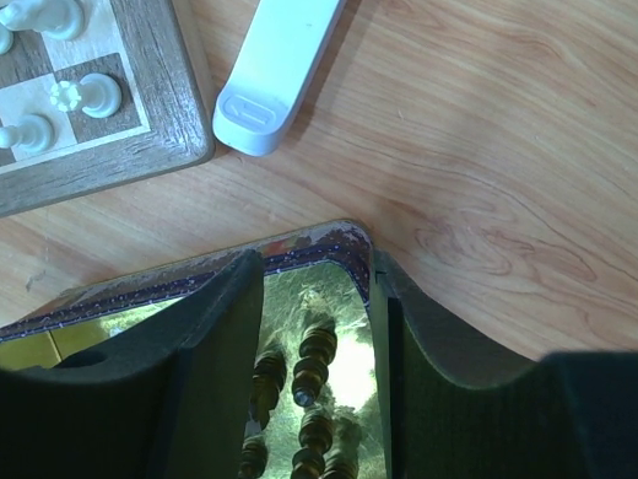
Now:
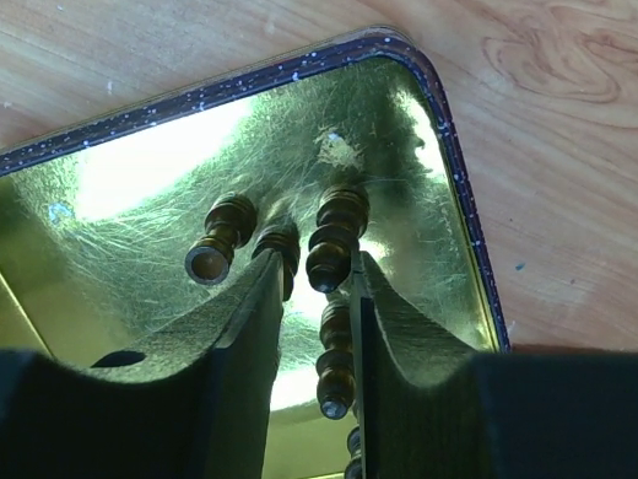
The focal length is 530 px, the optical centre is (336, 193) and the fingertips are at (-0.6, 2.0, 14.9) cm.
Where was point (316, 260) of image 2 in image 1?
[298, 383]
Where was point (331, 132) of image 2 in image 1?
[311, 288]
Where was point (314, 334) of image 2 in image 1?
[294, 437]
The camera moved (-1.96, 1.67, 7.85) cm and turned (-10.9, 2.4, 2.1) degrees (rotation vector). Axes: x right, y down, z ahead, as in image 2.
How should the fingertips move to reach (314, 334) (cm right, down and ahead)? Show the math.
Match in image 1: (294, 437)
Lens distortion: small
Corrected for the turn = (294, 437) rotated by (10.9, -2.4, -2.1) degrees = (282, 326)
Shift in x = 282 - 314 = -32 px
Pixels from centre = 282 - 336 = -54 px
Depth = (focal length * move right - pixels from centre * move ahead) / shift = (530 * (-1.96) - (-54) * 7.85) / (-32) = (-1038.8 - (-423.9)) / (-32) = -614.9 / (-32) = 19.2 cm
Right of the camera = (x - centre x) * depth / focal length = (314 - 336) * 19.2 / 530 = -0.8 cm
Down from the camera = (y - centre y) * depth / focal length = (334 - 193) * 19.2 / 530 = 5.1 cm
Offset = (right, down, depth) - fingertips = (-0.8, 5.1, 19.2) - (-0.6, 2.0, 14.9) = (-0.2, 3.1, 4.3) cm
Between the fingers? no
